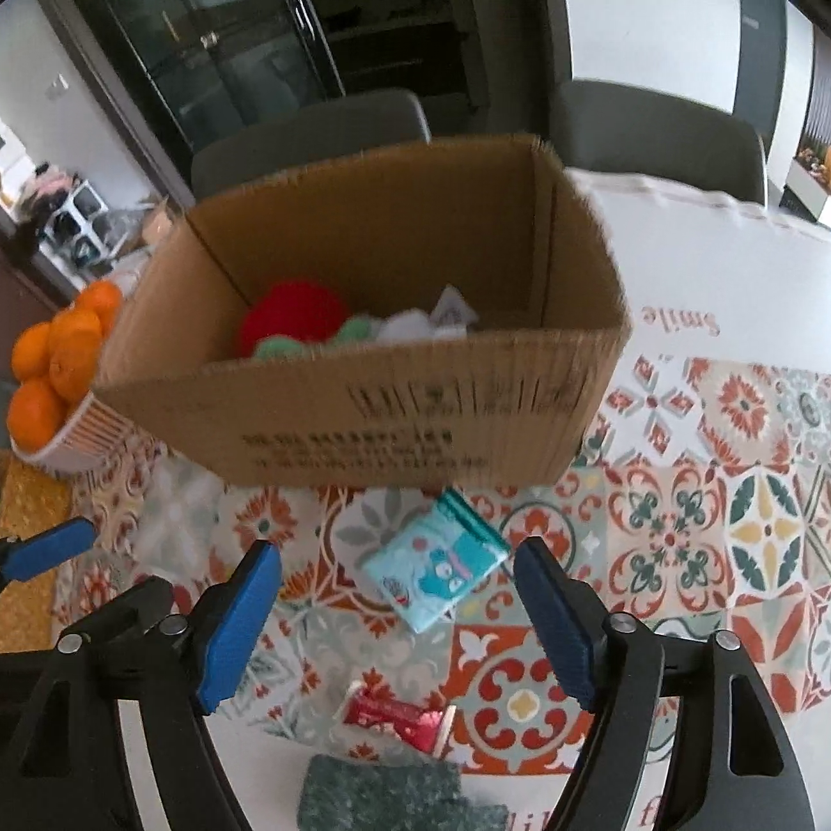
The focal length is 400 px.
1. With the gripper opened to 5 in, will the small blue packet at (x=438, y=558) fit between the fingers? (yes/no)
Yes.
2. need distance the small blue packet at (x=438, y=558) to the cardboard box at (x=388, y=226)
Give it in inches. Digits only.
7.9
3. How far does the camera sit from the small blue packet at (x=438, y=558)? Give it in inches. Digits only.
8.1
